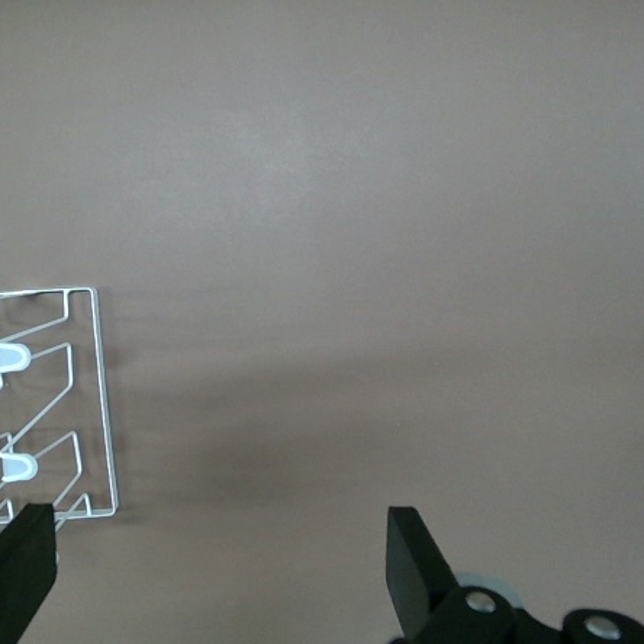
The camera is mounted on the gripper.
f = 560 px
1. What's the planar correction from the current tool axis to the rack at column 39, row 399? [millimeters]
left: 202 millimeters; down: 64 millimeters
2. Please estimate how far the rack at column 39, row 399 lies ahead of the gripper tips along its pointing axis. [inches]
14.5 inches
